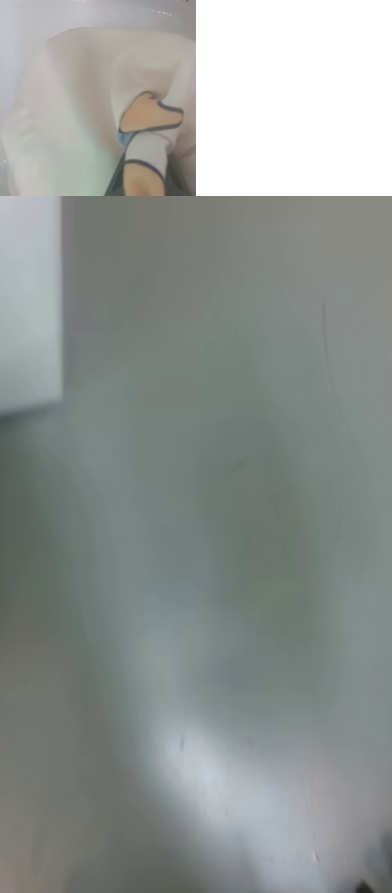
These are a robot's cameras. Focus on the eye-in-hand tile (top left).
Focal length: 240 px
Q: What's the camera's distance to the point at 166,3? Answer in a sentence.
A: That's 0.183 meters.
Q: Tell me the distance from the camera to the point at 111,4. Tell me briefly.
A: Looks like 0.197 meters.
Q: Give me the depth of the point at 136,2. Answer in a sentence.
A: That's 0.192 meters.
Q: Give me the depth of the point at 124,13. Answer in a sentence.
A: It's 0.196 meters away.
